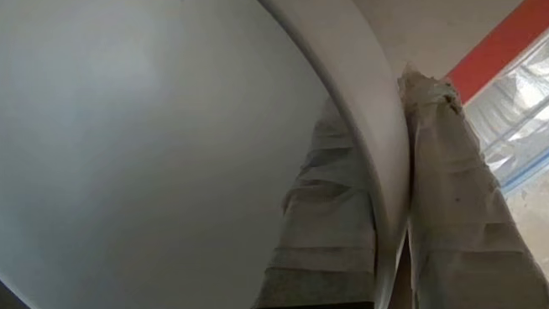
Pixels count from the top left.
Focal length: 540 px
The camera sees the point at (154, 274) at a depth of 6.5 inches.
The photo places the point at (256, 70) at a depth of 5.9 inches.
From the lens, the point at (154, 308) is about 6.3 inches away.
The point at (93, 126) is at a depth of 6.4 inches.
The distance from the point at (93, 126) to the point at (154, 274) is 1.8 inches.
